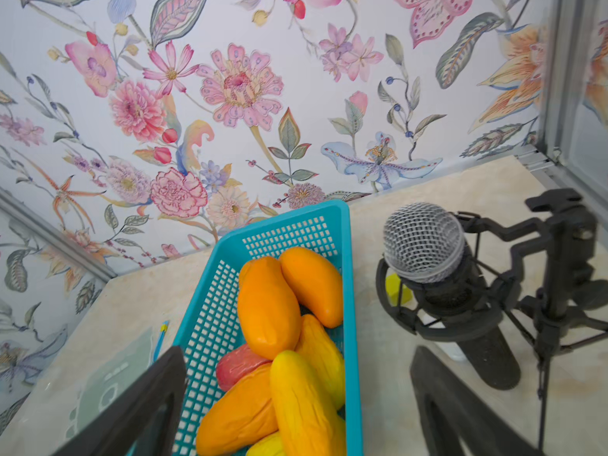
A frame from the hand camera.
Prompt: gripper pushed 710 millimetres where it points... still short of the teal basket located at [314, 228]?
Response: no

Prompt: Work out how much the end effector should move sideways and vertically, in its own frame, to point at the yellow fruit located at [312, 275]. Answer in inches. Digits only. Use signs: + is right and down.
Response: 0.5, 6.4

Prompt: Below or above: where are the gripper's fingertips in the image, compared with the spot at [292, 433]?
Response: above

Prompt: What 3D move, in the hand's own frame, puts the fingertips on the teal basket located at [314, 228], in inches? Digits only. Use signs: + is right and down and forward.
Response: 0.7, 5.2, 13.2

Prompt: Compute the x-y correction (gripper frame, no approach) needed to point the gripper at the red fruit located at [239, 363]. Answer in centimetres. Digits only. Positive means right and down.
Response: -8.9, 24.3

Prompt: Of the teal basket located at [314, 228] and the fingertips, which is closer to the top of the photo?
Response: the teal basket located at [314, 228]

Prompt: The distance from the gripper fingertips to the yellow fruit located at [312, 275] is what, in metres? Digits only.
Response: 0.303

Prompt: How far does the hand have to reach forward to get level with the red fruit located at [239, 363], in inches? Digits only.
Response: 6.9

